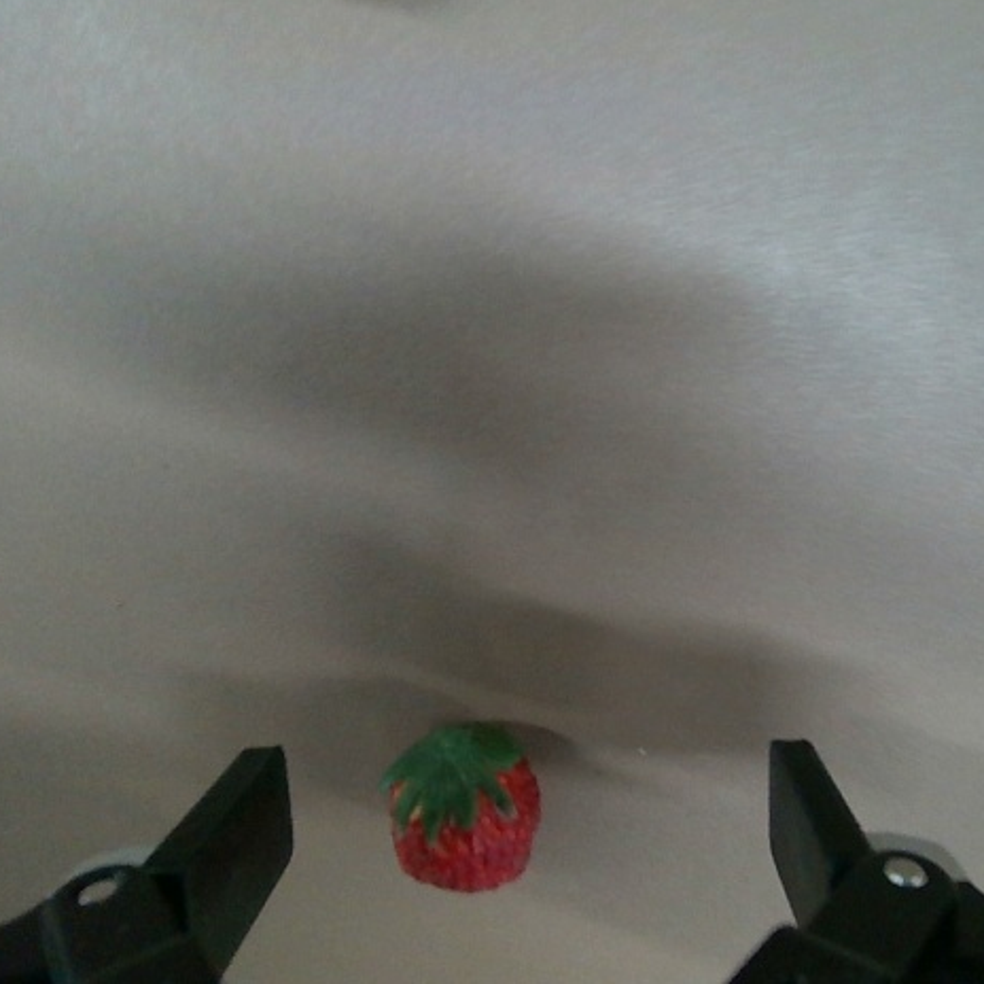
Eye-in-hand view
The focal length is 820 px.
How far away does the strawberry at <461, 787> sit from the point where this was shot? I need it in centimetres. Digits only.
15.9
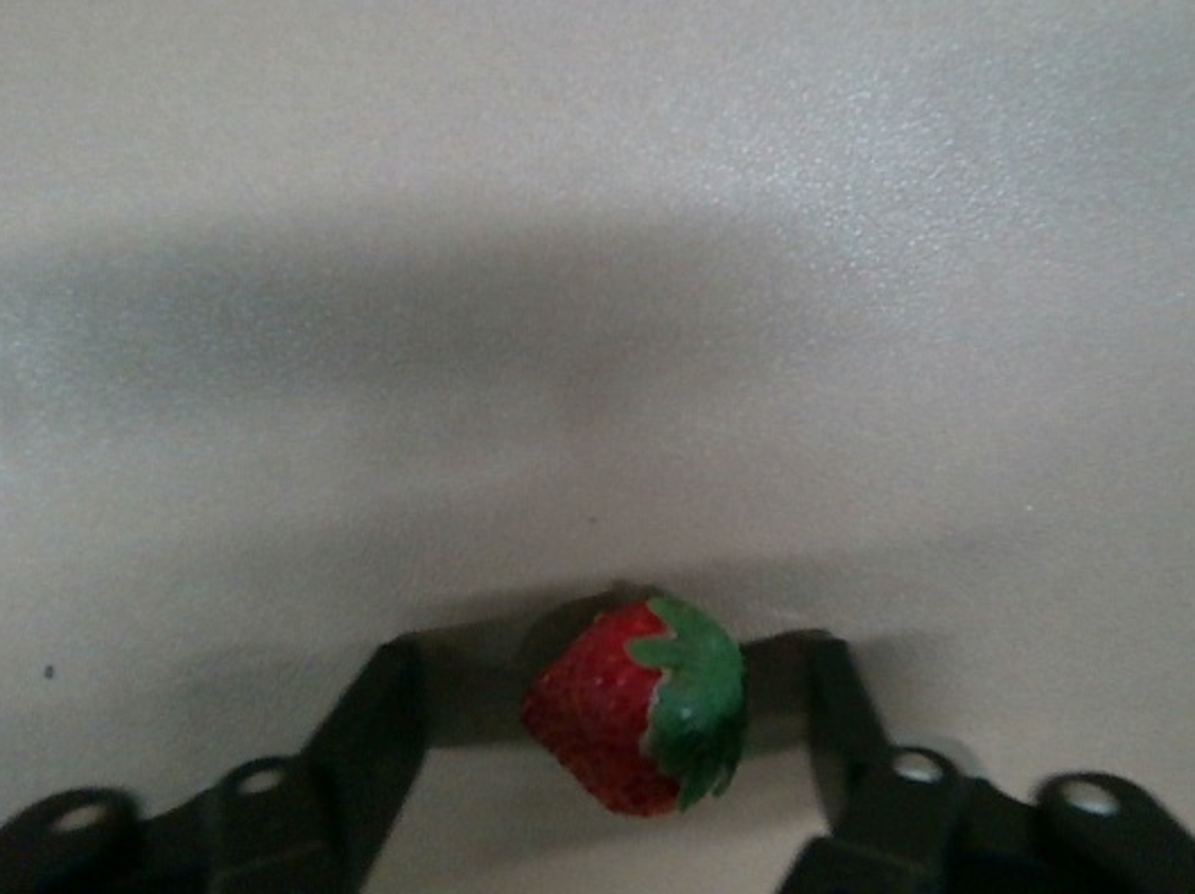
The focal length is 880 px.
How far away does the strawberry at <638, 707> sit from the point where this was shot? I need it in centimetres. Digits only.
13.2
